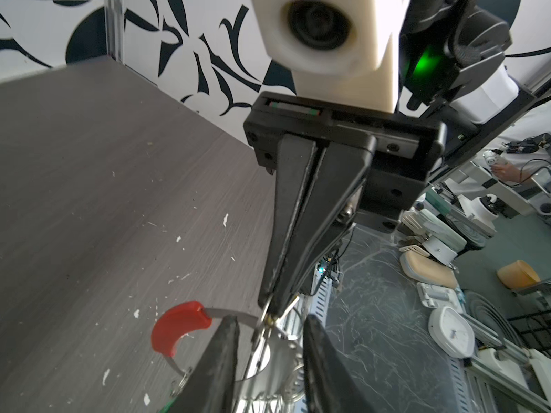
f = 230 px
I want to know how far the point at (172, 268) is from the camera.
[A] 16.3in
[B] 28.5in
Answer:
[A] 16.3in
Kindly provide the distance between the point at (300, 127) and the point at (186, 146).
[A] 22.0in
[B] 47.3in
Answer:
[A] 22.0in
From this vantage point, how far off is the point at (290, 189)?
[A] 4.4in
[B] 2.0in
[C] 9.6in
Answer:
[A] 4.4in
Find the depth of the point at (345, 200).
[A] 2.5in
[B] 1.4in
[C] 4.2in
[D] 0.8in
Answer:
[C] 4.2in
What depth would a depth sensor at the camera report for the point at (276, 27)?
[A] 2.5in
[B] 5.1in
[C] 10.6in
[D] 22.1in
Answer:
[A] 2.5in
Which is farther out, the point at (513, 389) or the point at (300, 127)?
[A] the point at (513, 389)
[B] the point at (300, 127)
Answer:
[A] the point at (513, 389)
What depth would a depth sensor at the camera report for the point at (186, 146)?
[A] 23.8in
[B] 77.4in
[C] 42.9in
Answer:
[A] 23.8in
